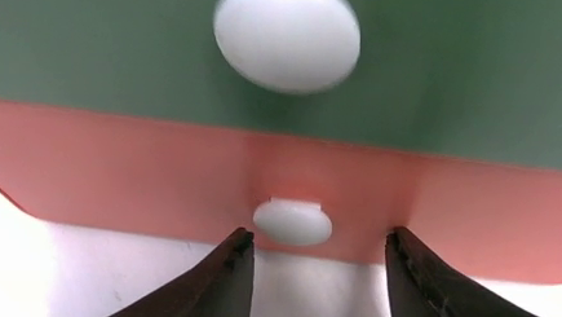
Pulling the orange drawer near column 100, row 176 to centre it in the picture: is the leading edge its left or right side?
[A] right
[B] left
A
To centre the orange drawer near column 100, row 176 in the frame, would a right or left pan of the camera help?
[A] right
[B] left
B
